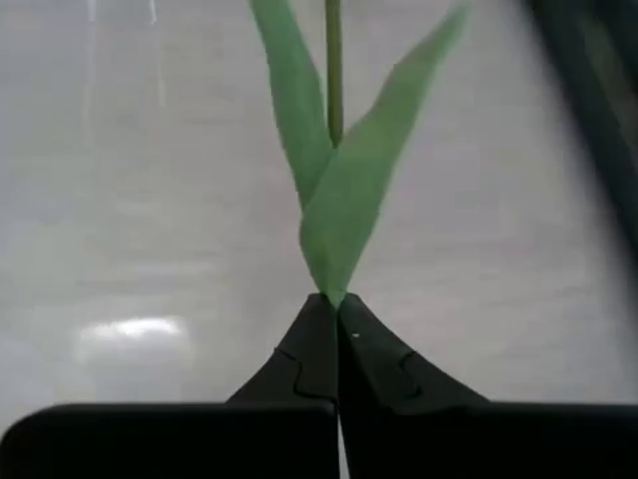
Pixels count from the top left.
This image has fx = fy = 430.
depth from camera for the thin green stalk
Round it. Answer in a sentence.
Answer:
I'd estimate 23 cm.
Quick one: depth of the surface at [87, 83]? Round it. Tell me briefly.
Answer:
Estimated at 20 cm.
